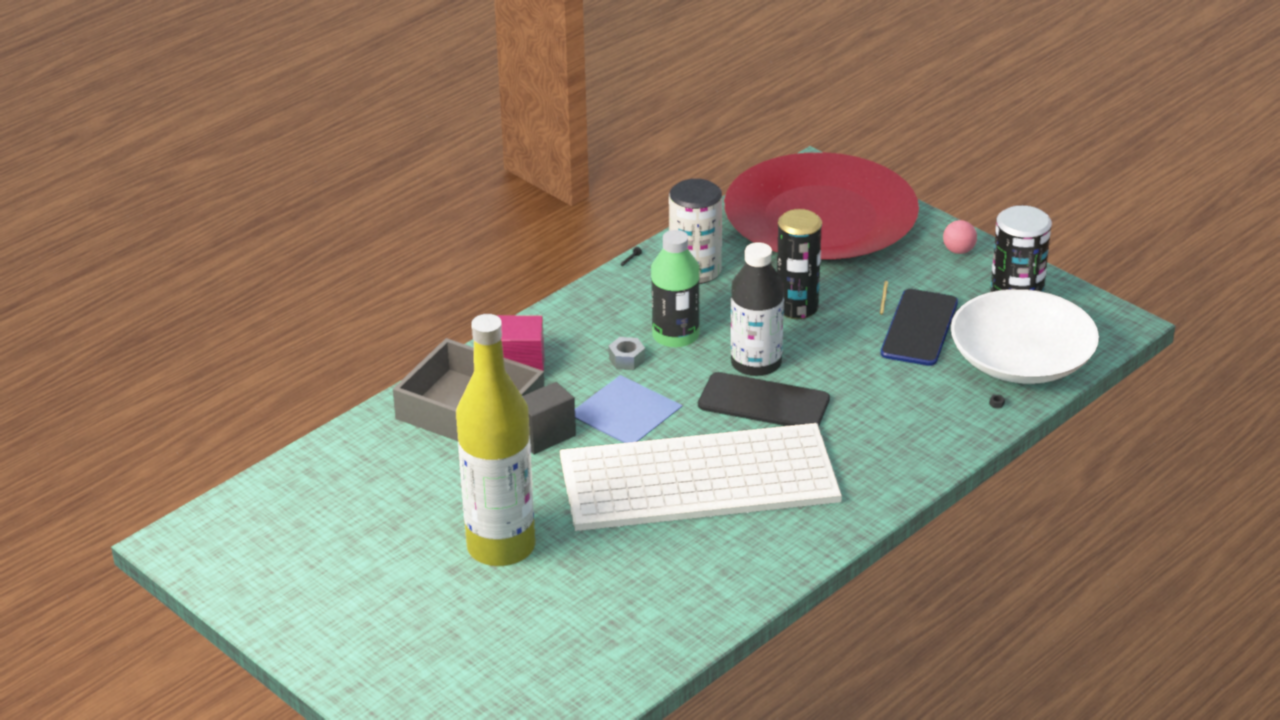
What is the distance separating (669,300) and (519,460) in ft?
1.389

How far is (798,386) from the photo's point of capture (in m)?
2.809

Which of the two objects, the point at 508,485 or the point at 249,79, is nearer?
the point at 508,485

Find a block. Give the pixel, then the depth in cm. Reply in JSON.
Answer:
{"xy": [550, 417], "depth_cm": 270.9}

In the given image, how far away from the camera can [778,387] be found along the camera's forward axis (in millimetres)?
2808

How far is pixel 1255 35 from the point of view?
497.3 cm

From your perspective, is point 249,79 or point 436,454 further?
point 249,79

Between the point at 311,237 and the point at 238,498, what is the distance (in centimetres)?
179.3

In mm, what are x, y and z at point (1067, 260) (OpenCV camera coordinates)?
(782, -182, 4321)

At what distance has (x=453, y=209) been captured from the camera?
14.714ft

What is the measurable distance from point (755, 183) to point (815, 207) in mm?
90

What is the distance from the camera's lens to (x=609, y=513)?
8.597 feet

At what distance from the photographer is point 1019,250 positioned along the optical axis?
113.10 inches

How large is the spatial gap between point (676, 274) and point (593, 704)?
626 mm

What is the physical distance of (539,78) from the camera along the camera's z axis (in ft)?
14.353

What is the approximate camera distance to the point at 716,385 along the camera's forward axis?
2.812 meters

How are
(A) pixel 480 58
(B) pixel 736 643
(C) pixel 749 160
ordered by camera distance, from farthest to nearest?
(A) pixel 480 58 → (C) pixel 749 160 → (B) pixel 736 643

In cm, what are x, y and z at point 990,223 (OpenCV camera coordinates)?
(65.6, -25.6, 442.2)

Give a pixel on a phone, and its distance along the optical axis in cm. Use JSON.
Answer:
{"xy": [763, 400], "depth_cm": 278.8}
